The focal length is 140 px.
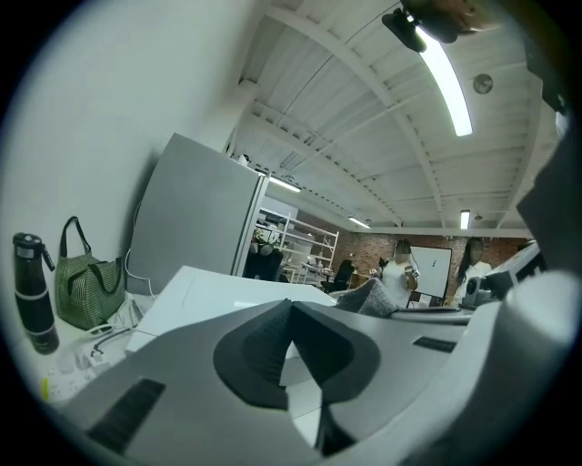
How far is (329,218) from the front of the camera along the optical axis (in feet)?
17.11

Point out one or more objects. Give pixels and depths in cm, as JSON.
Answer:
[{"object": "grey panel", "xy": [195, 219], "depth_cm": 60.7}]

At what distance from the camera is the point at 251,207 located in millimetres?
775

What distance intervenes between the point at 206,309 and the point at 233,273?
57.5cm

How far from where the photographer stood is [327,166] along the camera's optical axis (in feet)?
8.79

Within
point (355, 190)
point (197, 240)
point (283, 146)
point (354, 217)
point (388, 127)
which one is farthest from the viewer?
point (354, 217)

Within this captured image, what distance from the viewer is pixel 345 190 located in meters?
3.78

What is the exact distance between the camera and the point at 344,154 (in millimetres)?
2374

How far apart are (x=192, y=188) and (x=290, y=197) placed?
4141 mm

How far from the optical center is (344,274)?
3395mm

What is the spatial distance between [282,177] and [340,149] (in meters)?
2.18

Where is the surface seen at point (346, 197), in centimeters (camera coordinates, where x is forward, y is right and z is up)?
(423.0, 187.5, 105.8)

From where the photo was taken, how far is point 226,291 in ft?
0.95

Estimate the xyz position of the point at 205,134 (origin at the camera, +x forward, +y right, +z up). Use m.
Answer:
(1.097, -0.862, 0.981)

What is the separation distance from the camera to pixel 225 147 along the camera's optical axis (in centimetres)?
139.0

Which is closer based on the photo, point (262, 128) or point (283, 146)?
point (262, 128)

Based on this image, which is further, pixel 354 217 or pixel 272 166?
pixel 354 217

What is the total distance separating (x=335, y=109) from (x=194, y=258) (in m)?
2.32
